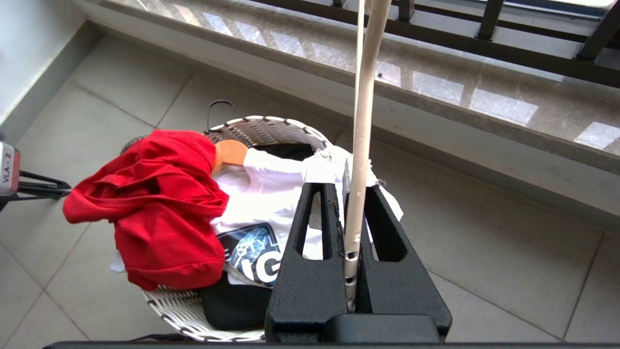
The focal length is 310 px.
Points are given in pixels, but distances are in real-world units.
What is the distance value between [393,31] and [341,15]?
0.329 ft

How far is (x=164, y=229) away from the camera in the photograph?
15.99 inches

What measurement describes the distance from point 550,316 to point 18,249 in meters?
1.489

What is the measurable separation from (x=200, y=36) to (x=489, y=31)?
624 millimetres

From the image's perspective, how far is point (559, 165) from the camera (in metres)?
0.502

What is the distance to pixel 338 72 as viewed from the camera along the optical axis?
0.584m

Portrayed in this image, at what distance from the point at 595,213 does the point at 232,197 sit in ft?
2.145

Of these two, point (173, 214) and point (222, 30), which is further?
point (222, 30)

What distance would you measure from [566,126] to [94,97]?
142.2 centimetres

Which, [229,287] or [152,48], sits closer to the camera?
[229,287]

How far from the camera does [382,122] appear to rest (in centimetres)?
69.9

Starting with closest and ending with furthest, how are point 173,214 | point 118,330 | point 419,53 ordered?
point 173,214 < point 419,53 < point 118,330

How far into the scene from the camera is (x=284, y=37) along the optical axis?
63.9 centimetres

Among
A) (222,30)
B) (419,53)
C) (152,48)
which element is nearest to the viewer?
(419,53)

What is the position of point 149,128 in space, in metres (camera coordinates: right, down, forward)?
(-0.550, -0.157, 1.060)

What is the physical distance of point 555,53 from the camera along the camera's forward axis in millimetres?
421

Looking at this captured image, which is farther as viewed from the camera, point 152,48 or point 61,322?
point 152,48

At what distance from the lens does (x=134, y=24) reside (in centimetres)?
96.6

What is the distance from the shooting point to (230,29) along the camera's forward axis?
0.694m

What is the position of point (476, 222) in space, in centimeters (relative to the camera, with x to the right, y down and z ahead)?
(35.6, 10.3, 67.5)

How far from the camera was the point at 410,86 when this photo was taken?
1.726ft

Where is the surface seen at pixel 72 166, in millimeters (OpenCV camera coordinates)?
(-849, -32, 1103)

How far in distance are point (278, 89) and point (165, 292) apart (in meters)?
0.560
